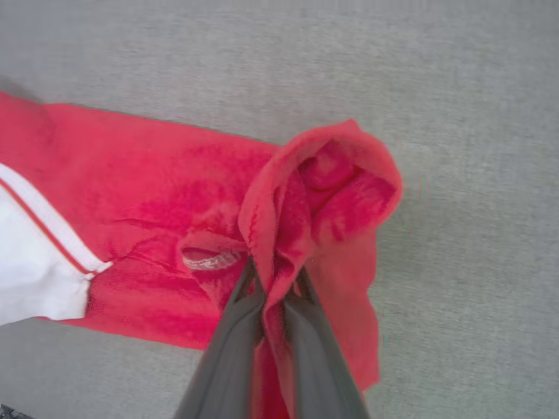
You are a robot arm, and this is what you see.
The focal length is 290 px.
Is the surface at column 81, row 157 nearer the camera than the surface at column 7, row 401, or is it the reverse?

the surface at column 81, row 157

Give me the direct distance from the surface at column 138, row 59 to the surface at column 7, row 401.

29.7 centimetres

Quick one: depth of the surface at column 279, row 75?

18.7 centimetres

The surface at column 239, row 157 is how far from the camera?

17.6 centimetres

